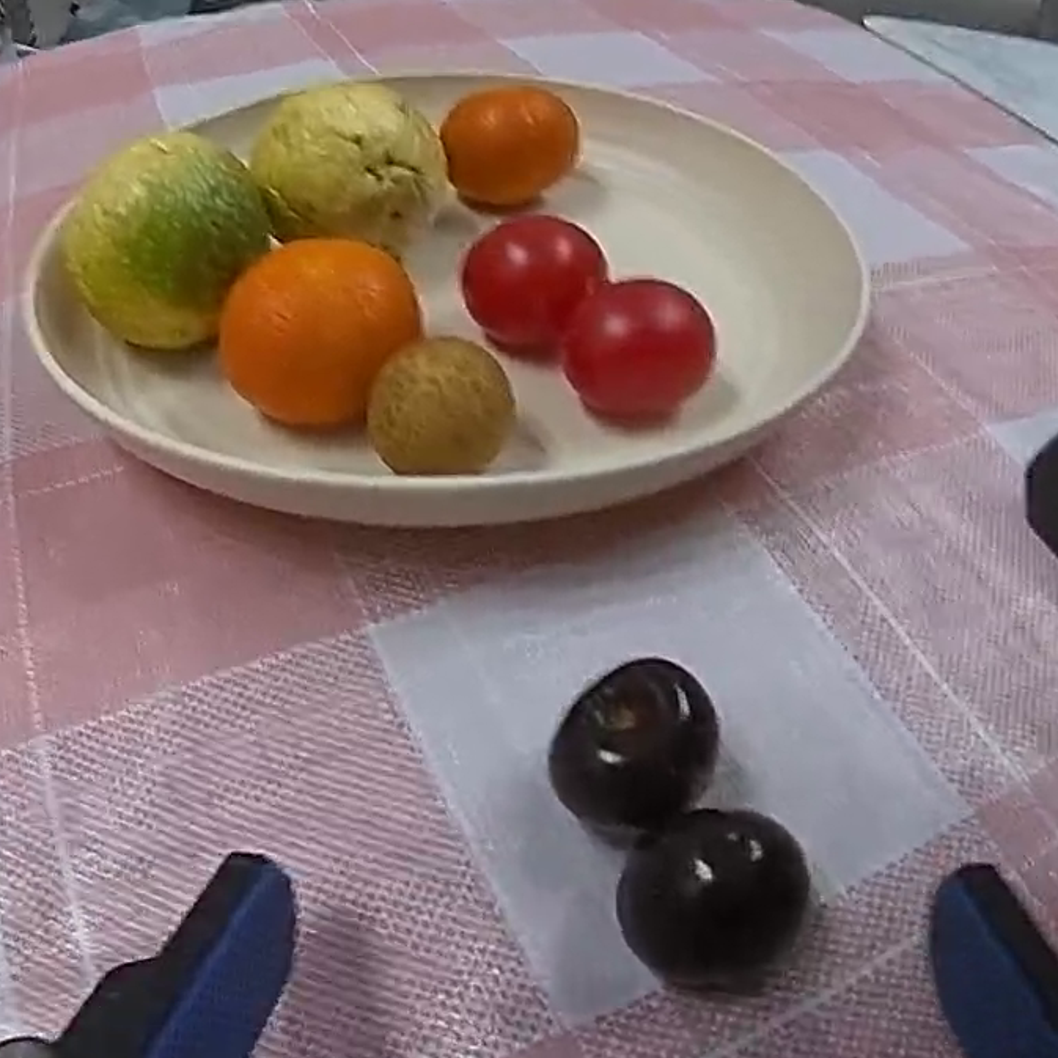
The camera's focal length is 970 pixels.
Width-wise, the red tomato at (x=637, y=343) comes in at 31 mm.
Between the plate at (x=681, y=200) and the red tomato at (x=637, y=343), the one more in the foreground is the red tomato.
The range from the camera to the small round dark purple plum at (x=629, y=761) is 129 mm.
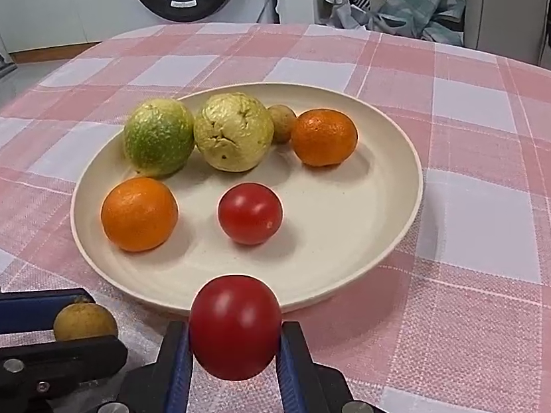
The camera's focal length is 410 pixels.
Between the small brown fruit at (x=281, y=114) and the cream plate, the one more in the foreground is the cream plate.
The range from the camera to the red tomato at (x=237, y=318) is 109 mm.
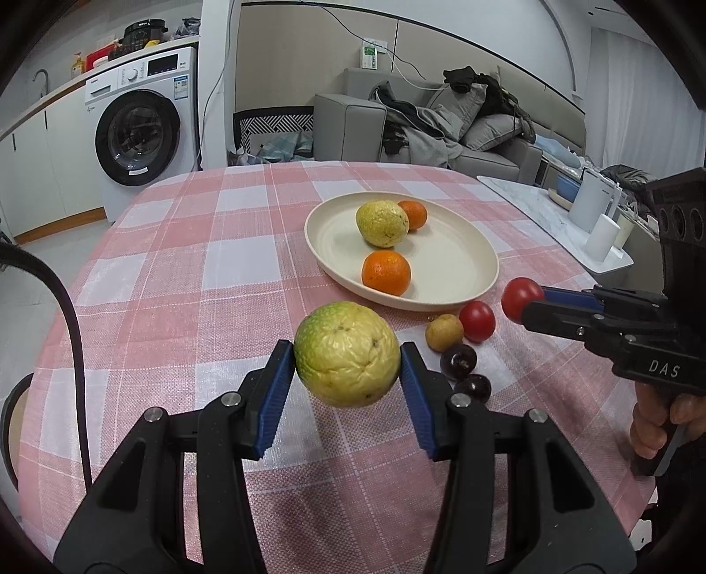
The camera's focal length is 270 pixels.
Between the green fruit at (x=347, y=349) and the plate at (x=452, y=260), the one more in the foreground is the green fruit.
